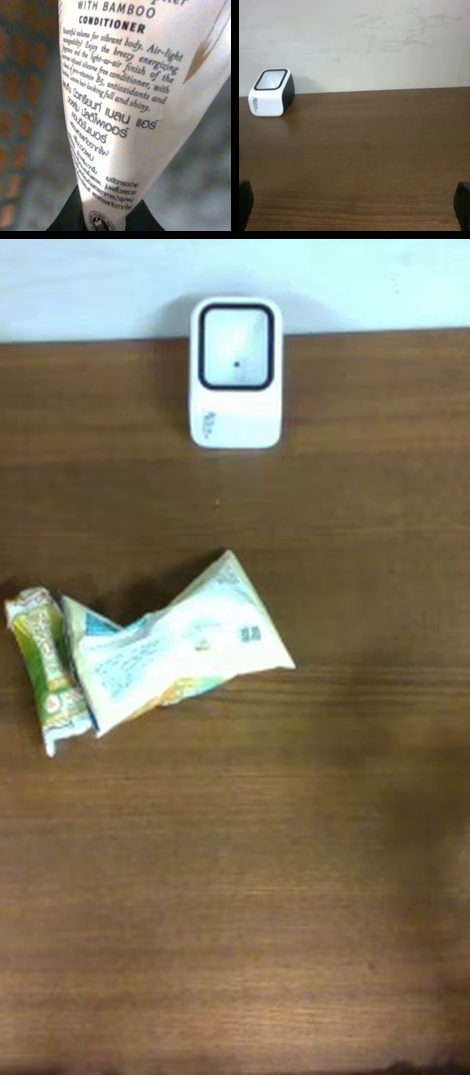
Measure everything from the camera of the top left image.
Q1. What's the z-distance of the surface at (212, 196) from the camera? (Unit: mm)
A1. Approximately 179 mm.

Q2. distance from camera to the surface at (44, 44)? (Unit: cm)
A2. Close to 20.9 cm.

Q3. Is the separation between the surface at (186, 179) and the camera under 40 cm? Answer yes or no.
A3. yes

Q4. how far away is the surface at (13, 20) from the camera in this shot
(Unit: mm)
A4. About 177 mm.

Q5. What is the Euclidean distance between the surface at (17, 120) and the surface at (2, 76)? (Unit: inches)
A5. The distance is about 1.9 in.

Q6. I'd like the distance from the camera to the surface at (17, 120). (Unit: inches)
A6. Somewhere near 8.2 in.

